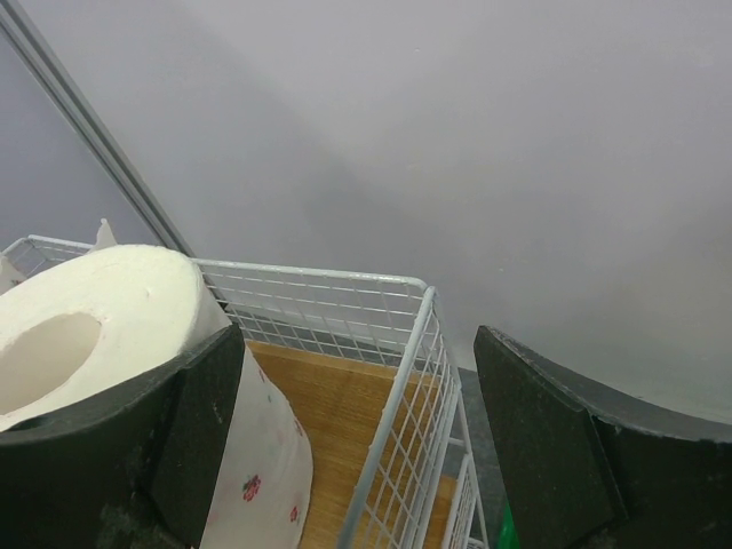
1. What depth does the camera see the spot at pixel <422, 487> at in cm? Answer in a sentence.
It's roughly 19.9 centimetres from the lens.
2. The spot at pixel <673, 316> vs the spot at pixel <502, 73>: is the first one nearer the camera? Write 1 for yes and 0 for no.
0
3. Report the depth value at the spot at pixel <673, 31>. [cm] Tell me briefly.
Looks like 31.6 centimetres.
4. Along the viewing direction, how far away is the spot at pixel <541, 152> in cm? Tell me briefly.
Around 42.3 centimetres.
5. What is the distance between the camera and the spot at pixel <231, 452> in cm? Answer in a sentence.
The camera is 15.0 centimetres from the spot at pixel <231, 452>.
6. camera to the spot at pixel <723, 116> distance pls
[cm] Tell me briefly.
Estimated at 33.8 centimetres.
7. I'd like to know the distance between the spot at pixel <673, 316> and the spot at pixel <723, 116>. [cm] Tell me briefly.
roughly 24.0 centimetres
8. How long would a straight line from the spot at pixel <502, 73> to the spot at pixel <231, 452> be in cm? Tell me briefly.
About 37.3 centimetres apart.
